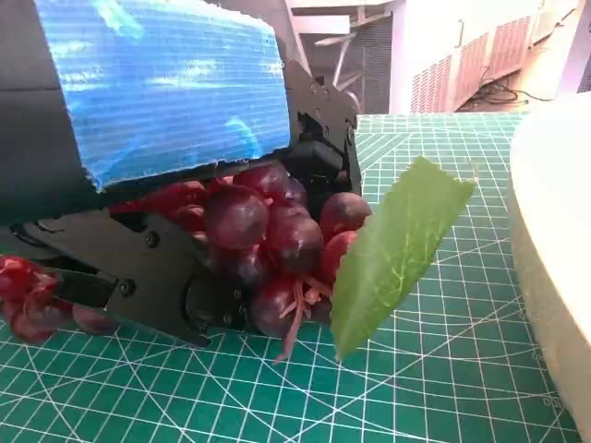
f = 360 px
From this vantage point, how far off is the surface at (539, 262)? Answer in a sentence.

Measured from the camera, the surface at (539, 262) is 8.4 centimeters away.

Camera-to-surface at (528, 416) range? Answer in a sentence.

The surface at (528, 416) has a depth from the camera of 10.6 centimeters.

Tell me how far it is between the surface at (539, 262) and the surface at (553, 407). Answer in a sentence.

Going straight from the surface at (539, 262) to the surface at (553, 407) covers 5.6 centimeters.

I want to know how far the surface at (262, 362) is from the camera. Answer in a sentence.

The surface at (262, 362) sits 13.1 centimeters from the camera.

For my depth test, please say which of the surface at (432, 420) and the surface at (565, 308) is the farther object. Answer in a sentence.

In this photo, of the surface at (432, 420) and the surface at (565, 308), the more distant one is the surface at (432, 420).

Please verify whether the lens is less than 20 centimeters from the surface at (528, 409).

Yes.

